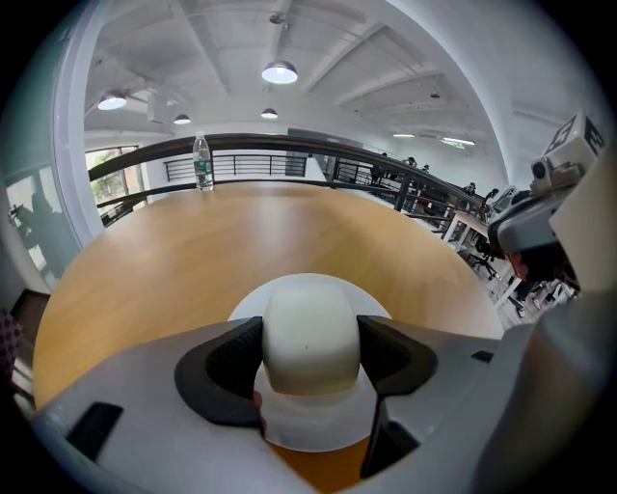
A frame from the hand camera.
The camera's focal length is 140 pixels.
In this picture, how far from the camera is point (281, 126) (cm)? 468.6 cm.
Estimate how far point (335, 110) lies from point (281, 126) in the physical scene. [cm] 234.1 cm.
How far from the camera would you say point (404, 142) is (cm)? 537.5 cm.
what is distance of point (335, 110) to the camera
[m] 4.614 m.
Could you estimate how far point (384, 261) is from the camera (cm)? 21.6 cm.
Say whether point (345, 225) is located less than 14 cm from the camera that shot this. No.
